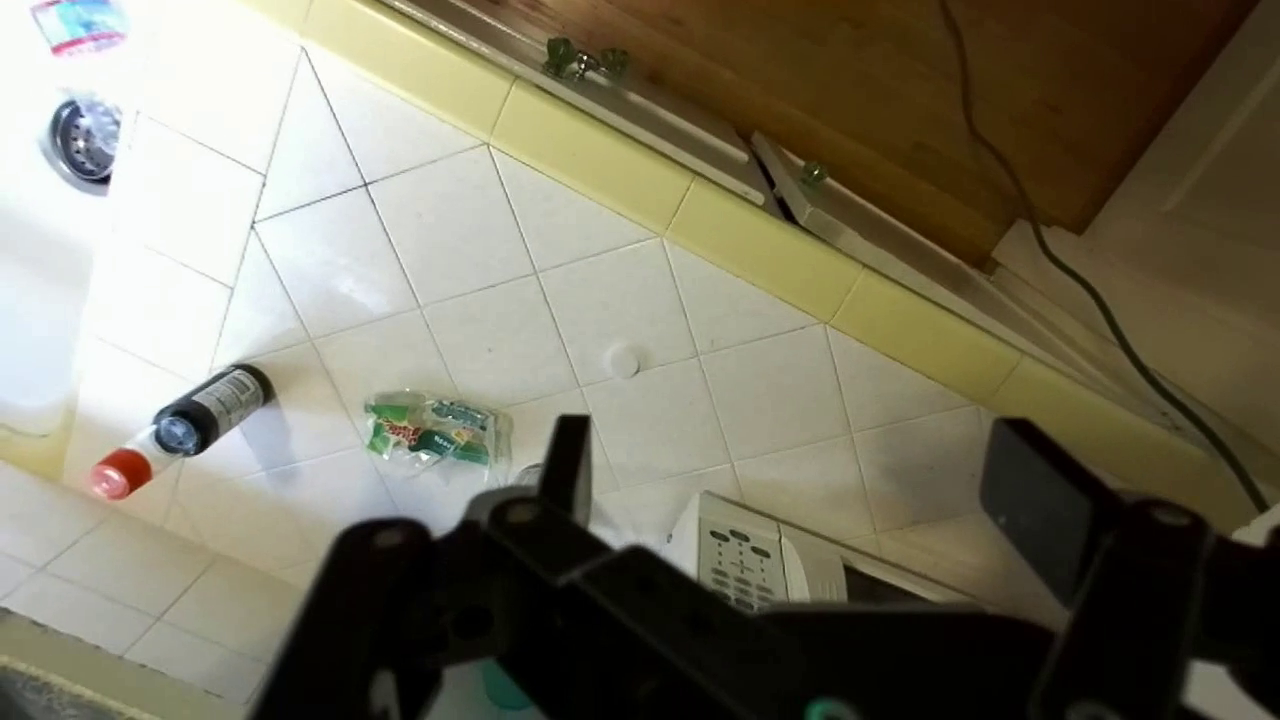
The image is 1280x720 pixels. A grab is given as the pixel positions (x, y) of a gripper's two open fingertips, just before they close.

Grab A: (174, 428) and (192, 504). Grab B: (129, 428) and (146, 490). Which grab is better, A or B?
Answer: B

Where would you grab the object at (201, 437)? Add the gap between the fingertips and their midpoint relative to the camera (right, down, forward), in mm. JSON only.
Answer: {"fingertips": [[117, 431], [171, 482]], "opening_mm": 52, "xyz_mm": [-370, 70, 542]}

